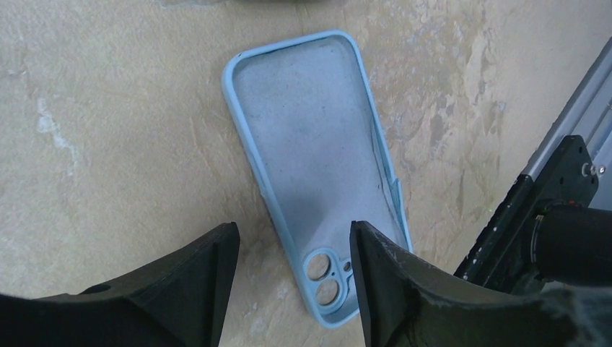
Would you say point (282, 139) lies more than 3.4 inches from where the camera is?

yes

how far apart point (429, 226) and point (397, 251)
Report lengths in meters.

about 0.13 meters

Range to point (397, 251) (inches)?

about 4 inches

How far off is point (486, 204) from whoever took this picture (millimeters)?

about 245 millimeters

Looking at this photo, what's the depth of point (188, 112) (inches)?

about 5 inches

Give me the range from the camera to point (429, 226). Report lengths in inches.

about 9 inches

